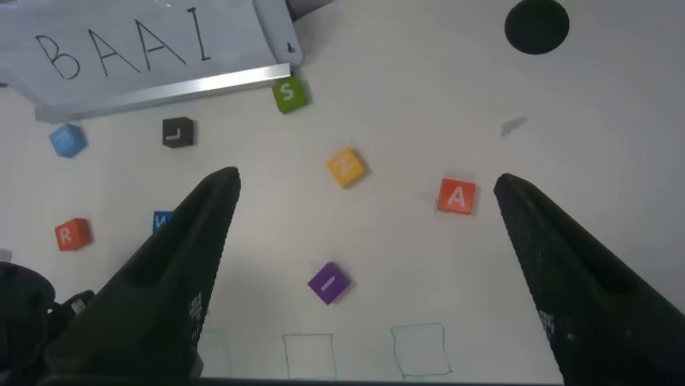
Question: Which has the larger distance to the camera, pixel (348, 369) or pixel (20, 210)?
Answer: Pixel (20, 210) is the more distant one.

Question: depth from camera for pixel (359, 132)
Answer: Looks like 364 millimetres.

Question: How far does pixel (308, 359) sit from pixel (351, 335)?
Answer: 51 millimetres

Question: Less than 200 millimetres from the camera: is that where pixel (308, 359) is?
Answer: no

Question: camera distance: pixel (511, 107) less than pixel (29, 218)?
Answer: yes

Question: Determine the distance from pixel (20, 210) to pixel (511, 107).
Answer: 591 millimetres or so.

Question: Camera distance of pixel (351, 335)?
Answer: Roughly 345 millimetres from the viewpoint.

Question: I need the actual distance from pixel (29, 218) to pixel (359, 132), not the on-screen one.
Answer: About 428 millimetres apart.

